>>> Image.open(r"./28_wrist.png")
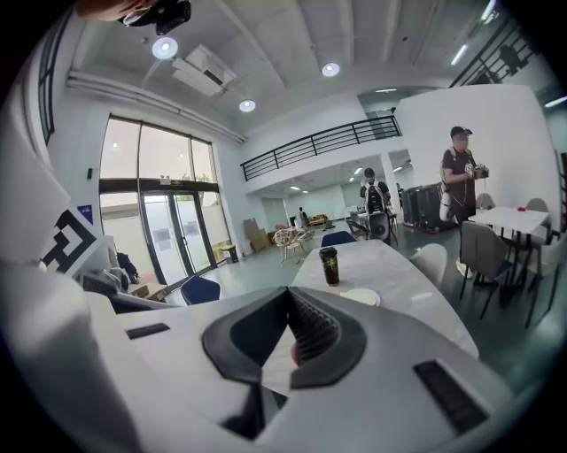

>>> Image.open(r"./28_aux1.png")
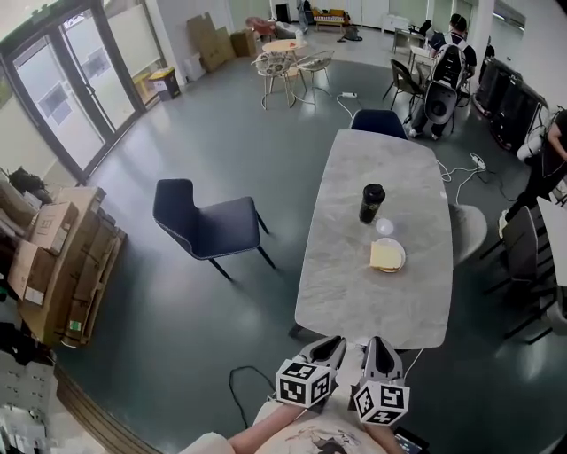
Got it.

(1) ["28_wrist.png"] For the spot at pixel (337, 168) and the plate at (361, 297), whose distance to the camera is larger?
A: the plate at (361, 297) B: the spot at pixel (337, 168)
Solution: B
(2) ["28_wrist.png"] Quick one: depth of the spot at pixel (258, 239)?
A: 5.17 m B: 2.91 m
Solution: A
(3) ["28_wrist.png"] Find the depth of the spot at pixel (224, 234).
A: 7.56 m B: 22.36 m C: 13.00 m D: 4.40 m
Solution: D
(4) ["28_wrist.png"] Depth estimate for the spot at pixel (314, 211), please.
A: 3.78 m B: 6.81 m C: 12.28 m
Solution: B
